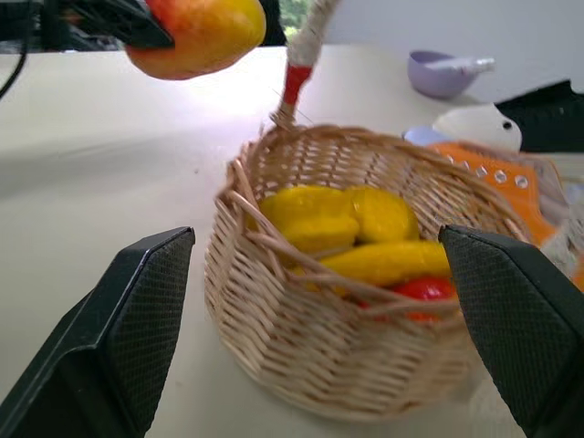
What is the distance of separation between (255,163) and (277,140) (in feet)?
0.10

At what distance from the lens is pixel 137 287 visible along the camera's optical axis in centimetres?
6.5

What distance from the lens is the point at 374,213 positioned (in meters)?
0.28

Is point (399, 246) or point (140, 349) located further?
point (399, 246)

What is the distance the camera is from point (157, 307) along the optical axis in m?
0.07

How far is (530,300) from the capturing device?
0.07m

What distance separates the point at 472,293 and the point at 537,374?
0.03 m

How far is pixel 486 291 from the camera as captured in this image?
0.08m

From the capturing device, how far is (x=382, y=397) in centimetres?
19.1

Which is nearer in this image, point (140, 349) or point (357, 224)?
point (140, 349)

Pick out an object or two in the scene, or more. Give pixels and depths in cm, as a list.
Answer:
- wicker basket [356,319]: 15.8 cm

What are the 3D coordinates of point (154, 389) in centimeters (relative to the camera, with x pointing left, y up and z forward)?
(2.6, -3.4, 7.1)

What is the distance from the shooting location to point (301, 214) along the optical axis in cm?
25.7

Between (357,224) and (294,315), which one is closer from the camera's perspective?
(294,315)

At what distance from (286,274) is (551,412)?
4.43 inches

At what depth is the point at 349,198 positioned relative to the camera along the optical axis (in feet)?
0.94

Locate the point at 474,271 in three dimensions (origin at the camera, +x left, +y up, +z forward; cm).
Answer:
(-4.5, -1.3, 8.6)

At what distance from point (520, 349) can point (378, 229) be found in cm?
21.7
